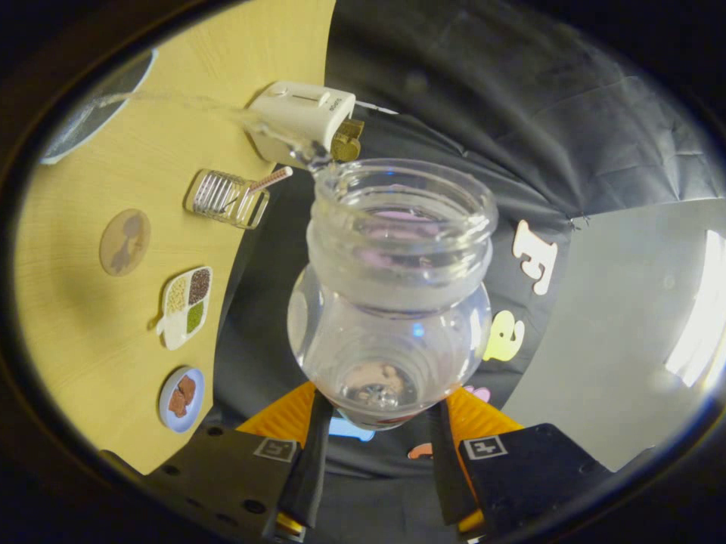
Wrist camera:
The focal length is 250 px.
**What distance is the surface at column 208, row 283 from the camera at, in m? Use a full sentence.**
The camera sees the surface at column 208, row 283 at a depth of 0.431 m.

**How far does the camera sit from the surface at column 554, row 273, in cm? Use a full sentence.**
The estimated depth of the surface at column 554, row 273 from the camera is 94.4 cm.

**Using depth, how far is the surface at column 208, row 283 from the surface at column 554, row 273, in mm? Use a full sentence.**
The distance separating the surface at column 208, row 283 and the surface at column 554, row 273 is roughly 1338 mm.

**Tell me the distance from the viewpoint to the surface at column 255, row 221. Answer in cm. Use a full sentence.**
From the viewpoint of this photo, the surface at column 255, row 221 is 38.7 cm away.

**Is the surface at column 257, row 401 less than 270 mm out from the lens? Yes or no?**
no

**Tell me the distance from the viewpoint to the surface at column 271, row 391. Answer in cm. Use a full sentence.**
In this image, the depth of the surface at column 271, row 391 is roughly 67.5 cm.

